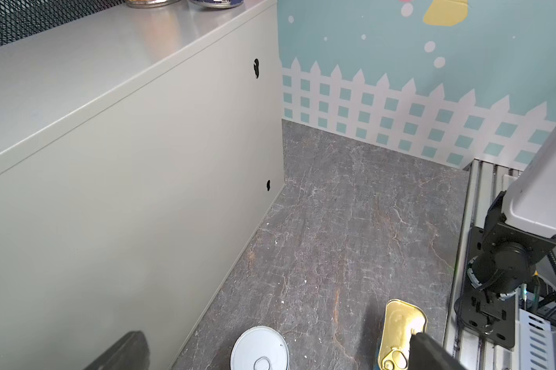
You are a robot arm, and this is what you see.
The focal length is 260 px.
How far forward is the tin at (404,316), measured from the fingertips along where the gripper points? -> 19.6 centimetres.
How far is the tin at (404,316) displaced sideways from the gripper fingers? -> Looks like 18.5 centimetres right.
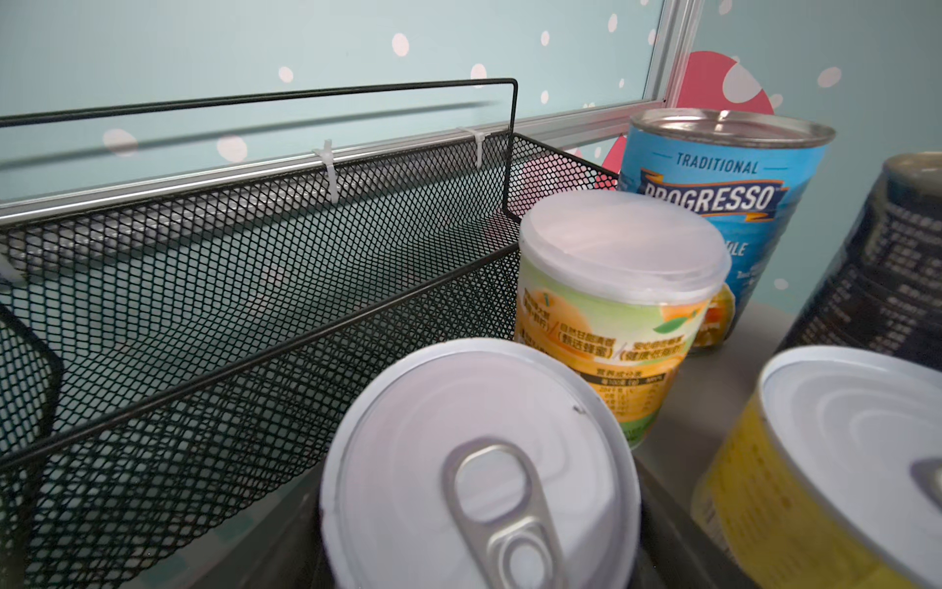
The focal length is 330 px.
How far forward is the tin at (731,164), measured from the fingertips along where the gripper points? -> 8.1 centimetres.
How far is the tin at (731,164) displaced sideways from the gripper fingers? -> Looks like 10.8 centimetres right.
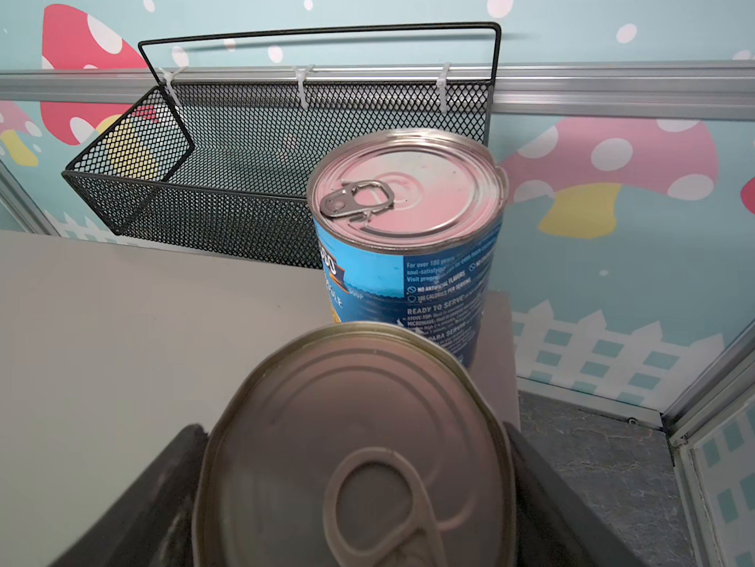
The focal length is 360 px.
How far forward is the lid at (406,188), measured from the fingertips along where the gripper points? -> 8.9 centimetres.
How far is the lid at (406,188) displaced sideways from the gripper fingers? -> Looks like 2.7 centimetres right.
